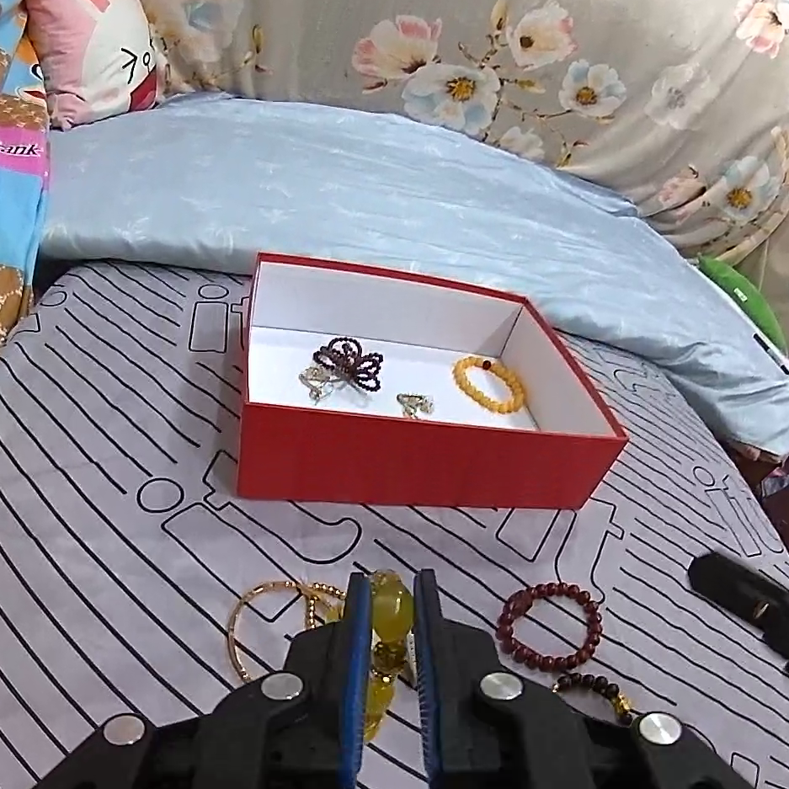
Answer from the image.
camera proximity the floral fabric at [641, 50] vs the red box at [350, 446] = red box
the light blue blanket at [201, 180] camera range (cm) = 52.1
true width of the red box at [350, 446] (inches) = 9.8
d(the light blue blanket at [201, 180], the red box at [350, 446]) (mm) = 458
